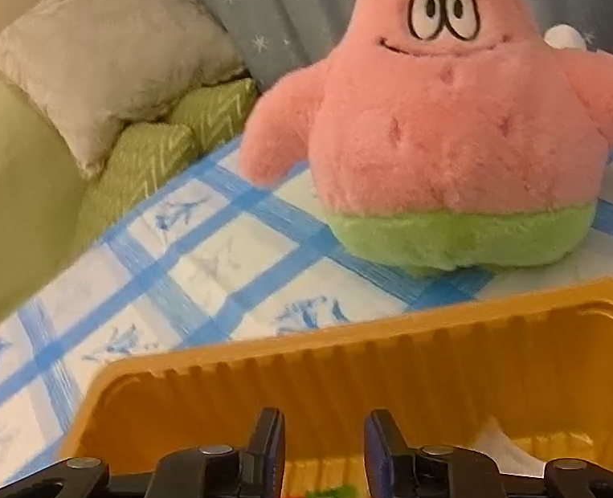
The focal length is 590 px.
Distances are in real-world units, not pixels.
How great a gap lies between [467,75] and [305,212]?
9.07 inches

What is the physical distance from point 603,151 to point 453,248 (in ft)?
0.314

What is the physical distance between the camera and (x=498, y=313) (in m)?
0.227

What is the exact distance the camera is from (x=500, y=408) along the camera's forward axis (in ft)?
0.804

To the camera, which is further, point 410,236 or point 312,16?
point 312,16

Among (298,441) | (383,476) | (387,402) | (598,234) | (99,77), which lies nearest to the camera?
(383,476)

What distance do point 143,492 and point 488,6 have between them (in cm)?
27.8

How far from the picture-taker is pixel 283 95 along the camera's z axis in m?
0.333

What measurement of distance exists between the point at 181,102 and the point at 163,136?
8.19 inches

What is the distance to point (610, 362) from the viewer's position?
207 mm

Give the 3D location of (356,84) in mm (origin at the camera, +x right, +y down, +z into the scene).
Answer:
(25, -83, 294)

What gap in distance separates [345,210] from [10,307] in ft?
3.802

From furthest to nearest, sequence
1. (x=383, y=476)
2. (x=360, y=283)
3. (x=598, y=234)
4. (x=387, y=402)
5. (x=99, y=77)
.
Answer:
1. (x=99, y=77)
2. (x=360, y=283)
3. (x=598, y=234)
4. (x=387, y=402)
5. (x=383, y=476)

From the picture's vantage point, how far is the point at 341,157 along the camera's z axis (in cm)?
30.4

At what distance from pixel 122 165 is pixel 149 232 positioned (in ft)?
1.793

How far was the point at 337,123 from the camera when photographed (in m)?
0.303

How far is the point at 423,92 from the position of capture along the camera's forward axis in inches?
10.64

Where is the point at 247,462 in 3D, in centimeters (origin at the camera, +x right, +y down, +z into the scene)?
(-1.0, 3.7, 10.1)

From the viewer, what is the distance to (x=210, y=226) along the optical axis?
20.36 inches

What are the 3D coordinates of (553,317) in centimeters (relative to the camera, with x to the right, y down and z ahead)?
(9.6, 2.6, 21.9)

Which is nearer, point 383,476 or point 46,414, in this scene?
point 383,476

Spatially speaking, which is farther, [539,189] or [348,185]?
[348,185]

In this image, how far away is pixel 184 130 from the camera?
0.983 m
